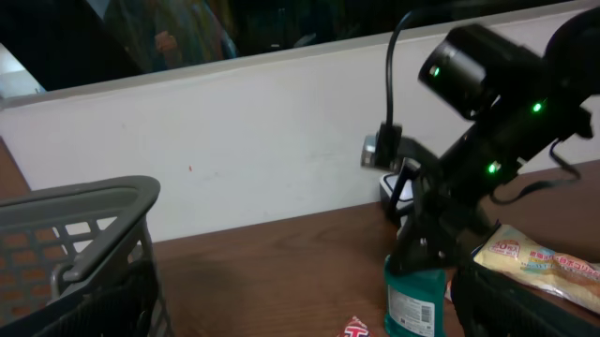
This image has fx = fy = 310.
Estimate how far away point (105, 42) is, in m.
0.63
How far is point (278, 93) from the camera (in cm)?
62.1
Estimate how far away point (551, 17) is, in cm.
61.7
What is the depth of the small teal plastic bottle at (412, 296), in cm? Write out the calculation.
Actual size ≈ 6.3 cm
Endpoints: (387, 296), (443, 296)
Size in the image = 443 - 387 = 56 px
Depth = focal length * actual size / size in the image = 310 * 6.3 / 56 = 34.9 cm
